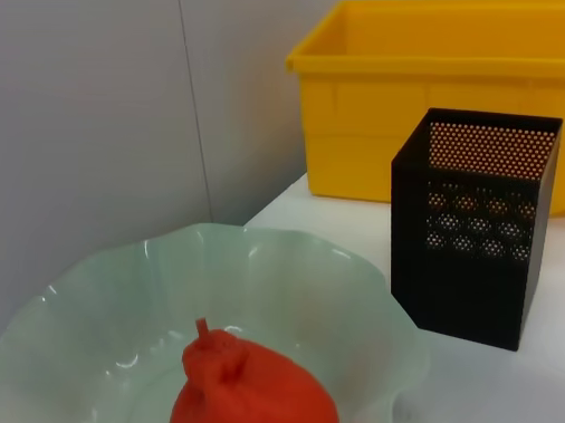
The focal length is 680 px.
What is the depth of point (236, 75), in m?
0.531
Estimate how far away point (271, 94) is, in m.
0.576
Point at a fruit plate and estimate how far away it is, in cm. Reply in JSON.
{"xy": [80, 381], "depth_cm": 37.5}
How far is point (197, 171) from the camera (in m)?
0.520
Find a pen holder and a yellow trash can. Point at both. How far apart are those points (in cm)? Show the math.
Pen holder: at (472, 172), depth ≈ 33.2 cm
Yellow trash can: at (383, 60), depth ≈ 44.4 cm
Difference in the image plane ≈ 8.6 cm
Depth difference = 44.4 - 33.2 = 11.2 cm
Straight-line distance = √(difference in the image plane² + depth difference²) = √(8.6² + 11.2²) = 14.1 cm
